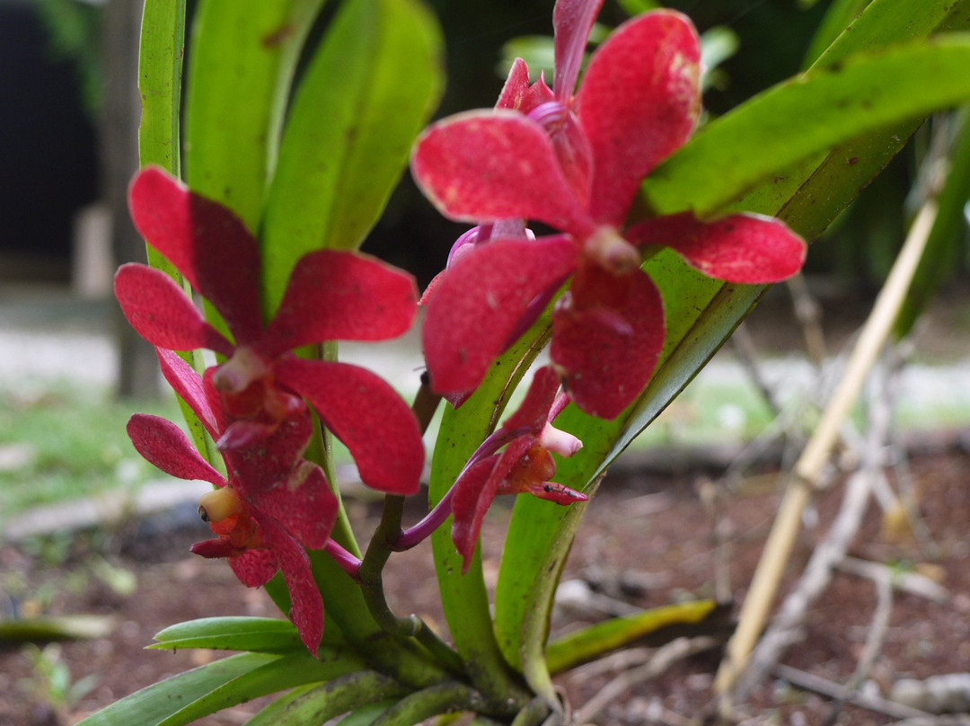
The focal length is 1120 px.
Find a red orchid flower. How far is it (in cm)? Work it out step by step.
Location: (583, 204)
Endpoints: (472, 387), (658, 12)
Size in pixels = √((658 − 472)² + (387 − 12)²) = 419 px
True size ≈ 5.1 cm
Distance from the camera = focal length × true size / size in pixels = 1120 × 5.1 / 419 = 13.6 cm
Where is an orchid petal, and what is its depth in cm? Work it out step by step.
Location: (639, 105)
Endpoints: (602, 221), (667, 12)
Size in pixels = √((667 − 602)² + (221 − 12)²) = 219 px
True size ≈ 2.6 cm
Distance from the camera = focal length × true size / size in pixels = 1120 × 2.6 / 219 = 13.3 cm
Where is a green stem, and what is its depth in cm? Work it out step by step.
Location: (378, 597)
Endpoints: (384, 498), (460, 677)
Size in pixels = √((460 − 384)² + (677 − 498)²) = 194 px
True size ≈ 3.0 cm
Distance from the camera = focal length × true size / size in pixels = 1120 × 3.0 / 194 = 17.3 cm
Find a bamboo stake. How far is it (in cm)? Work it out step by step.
Location: (823, 451)
Endpoints: (718, 692), (931, 199)
Size in pixels = √((931 − 718)² + (692 − 199)²) = 537 px
True size ≈ 17.0 cm
Distance from the camera = focal length × true size / size in pixels = 1120 × 17.0 / 537 = 35.5 cm
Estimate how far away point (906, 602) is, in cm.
44.7
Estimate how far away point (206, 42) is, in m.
0.137
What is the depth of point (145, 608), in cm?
49.1
